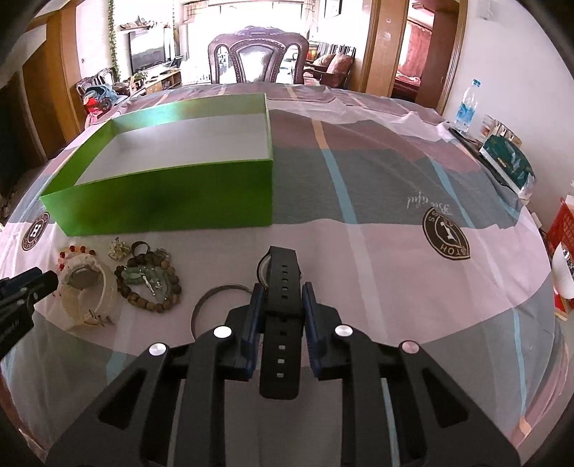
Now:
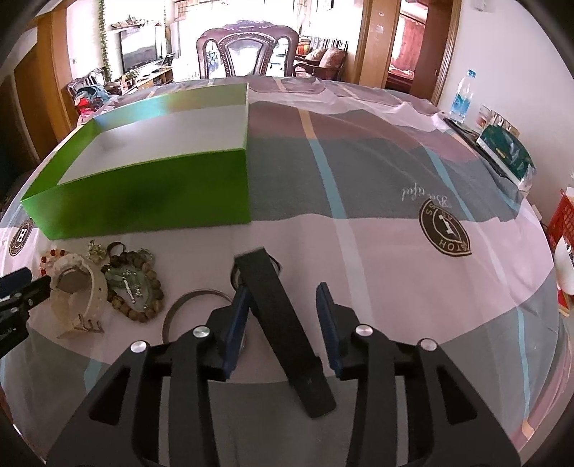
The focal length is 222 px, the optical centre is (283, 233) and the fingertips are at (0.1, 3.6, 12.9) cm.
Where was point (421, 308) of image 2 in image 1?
[423, 307]
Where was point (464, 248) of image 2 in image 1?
[463, 253]
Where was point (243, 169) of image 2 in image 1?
[269, 178]
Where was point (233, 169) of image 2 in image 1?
[259, 177]
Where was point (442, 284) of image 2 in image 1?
[442, 285]
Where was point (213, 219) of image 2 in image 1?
[236, 221]
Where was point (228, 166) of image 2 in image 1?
[253, 175]
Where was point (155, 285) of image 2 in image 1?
[173, 280]
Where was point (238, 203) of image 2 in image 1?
[260, 208]
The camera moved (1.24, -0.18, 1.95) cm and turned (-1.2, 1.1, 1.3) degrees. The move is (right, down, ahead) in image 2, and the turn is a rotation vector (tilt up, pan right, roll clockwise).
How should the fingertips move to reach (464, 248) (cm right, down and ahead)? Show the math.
Match in image 1: (463, 253)
Lens distortion: too large to triangulate
Estimated depth ≈ 18.6 cm
Right of the camera ≈ 20.2 cm
Down from the camera ≈ 1.7 cm
Offset = (right, down, depth) - fingertips = (20.2, 1.7, 18.6) - (0.1, 3.6, 12.9) = (20.1, -1.9, 5.7) cm
Between the fingers? no
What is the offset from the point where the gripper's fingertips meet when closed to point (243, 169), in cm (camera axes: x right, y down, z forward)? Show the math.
Match in image 1: (269, 178)
Lens distortion: too large to triangulate
Estimated depth ≈ 14.5 cm
Right of the camera ≈ -2.7 cm
Down from the camera ≈ -4.4 cm
Offset = (right, down, depth) - fingertips = (-2.7, -4.4, 14.5) - (0.1, 3.6, 12.9) = (-2.8, -8.0, 1.6) cm
Between the fingers? no
